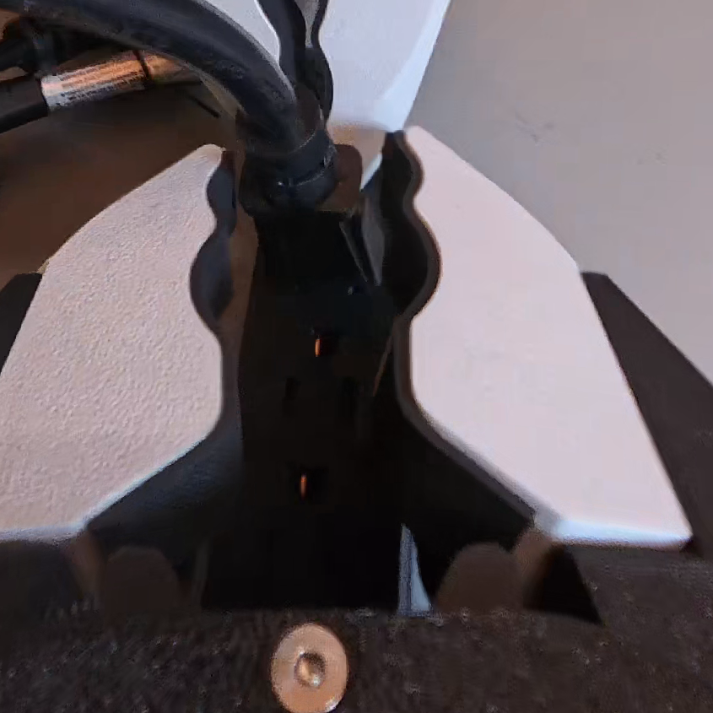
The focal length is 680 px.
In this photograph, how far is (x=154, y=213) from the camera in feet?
0.324

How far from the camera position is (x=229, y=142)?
201 mm

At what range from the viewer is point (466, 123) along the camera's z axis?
0.619 ft

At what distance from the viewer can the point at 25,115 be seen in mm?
187

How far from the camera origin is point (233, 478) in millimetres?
81

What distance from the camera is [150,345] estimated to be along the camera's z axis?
8.1 cm

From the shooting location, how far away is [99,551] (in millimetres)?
69

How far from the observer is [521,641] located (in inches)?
2.29
